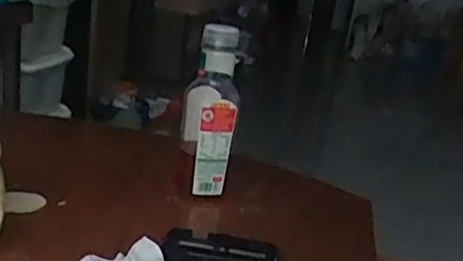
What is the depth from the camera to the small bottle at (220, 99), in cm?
72.1
